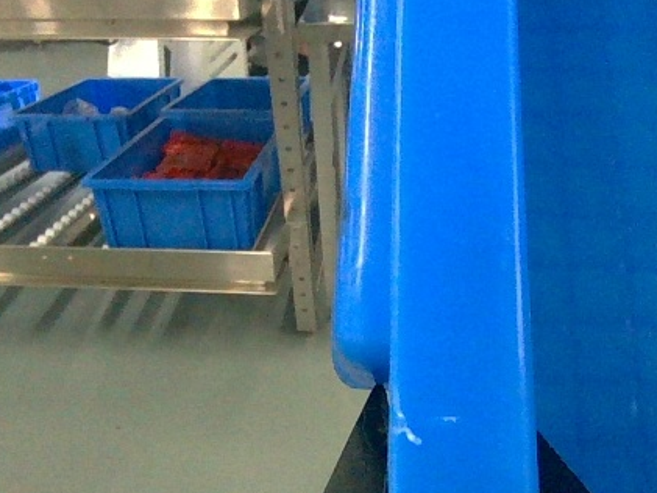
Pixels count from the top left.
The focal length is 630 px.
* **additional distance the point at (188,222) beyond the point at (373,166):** 4 ft
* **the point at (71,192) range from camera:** 6 ft
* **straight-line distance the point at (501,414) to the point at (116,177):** 5 ft
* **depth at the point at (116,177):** 5 ft
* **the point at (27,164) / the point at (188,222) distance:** 3 ft
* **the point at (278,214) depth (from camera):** 5 ft
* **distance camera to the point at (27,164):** 6 ft
